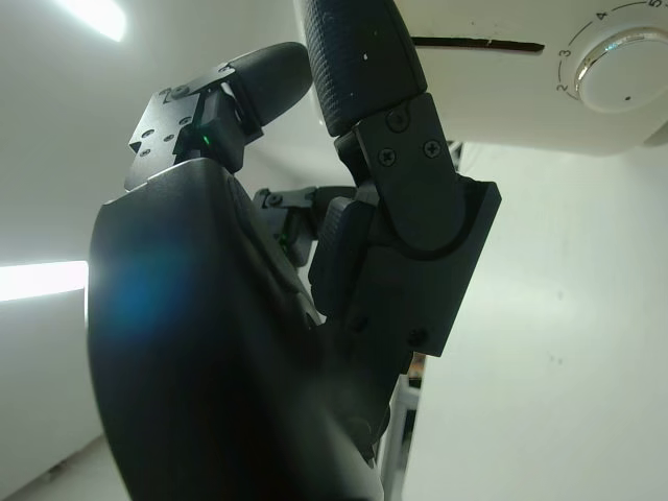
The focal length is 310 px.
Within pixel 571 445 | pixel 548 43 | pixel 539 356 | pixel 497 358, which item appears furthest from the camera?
pixel 497 358

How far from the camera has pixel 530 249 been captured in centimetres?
27.2

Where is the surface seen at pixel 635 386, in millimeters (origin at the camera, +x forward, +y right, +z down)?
(135, 140, 65)

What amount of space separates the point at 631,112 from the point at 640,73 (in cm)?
2.8

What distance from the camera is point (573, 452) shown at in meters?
0.170

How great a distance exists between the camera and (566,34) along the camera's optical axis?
104 millimetres

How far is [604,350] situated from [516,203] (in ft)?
0.658

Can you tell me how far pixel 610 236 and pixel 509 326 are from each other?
0.143 meters

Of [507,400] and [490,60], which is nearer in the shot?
[490,60]

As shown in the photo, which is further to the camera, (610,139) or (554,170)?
(554,170)

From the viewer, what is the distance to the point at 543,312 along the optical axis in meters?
0.233

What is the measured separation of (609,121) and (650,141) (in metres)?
0.044

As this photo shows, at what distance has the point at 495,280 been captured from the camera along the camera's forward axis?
1.135 ft

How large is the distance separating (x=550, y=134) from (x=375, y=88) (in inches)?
4.75

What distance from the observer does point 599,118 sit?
12.7cm

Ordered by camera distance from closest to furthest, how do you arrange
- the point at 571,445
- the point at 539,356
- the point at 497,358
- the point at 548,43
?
the point at 548,43 < the point at 571,445 < the point at 539,356 < the point at 497,358

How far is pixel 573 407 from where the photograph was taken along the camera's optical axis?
0.584 feet

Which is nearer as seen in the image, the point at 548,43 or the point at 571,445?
the point at 548,43

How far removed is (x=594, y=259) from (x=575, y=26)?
137 mm

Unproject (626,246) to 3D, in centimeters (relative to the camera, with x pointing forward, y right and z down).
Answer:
(15.5, 15.3, 0.2)

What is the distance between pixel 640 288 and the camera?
5.58 inches

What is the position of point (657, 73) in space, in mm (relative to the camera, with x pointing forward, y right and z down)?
(97, 109, -56)

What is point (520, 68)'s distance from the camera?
118mm
